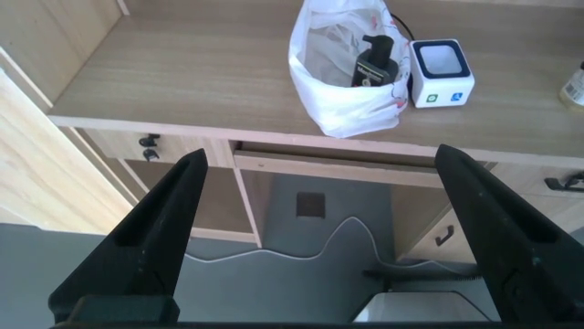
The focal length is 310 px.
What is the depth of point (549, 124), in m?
0.52
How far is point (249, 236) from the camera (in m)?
1.04
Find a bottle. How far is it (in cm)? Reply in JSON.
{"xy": [376, 67], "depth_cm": 45.2}
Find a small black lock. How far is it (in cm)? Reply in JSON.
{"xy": [149, 153], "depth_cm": 57.6}
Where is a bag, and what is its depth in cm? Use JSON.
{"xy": [349, 111], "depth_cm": 43.4}
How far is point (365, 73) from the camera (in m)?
0.47
